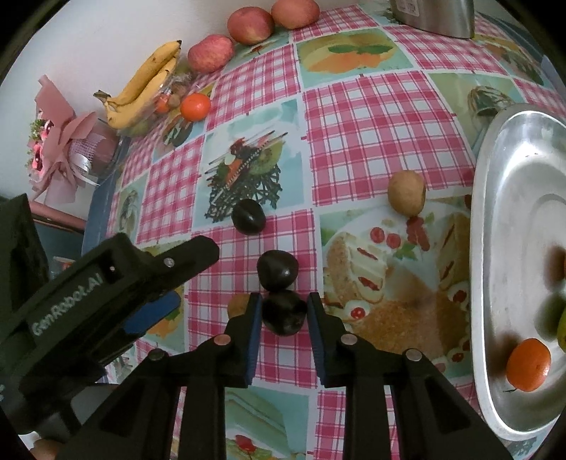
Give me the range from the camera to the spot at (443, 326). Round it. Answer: 10 centimeters.
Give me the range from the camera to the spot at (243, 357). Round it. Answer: 7 centimeters.
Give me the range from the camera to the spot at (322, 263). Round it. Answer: 14 centimeters.
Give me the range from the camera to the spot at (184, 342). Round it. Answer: 18 centimeters.
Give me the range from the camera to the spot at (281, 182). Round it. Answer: 16 centimeters.
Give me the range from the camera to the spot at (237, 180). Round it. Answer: 19 centimeters.
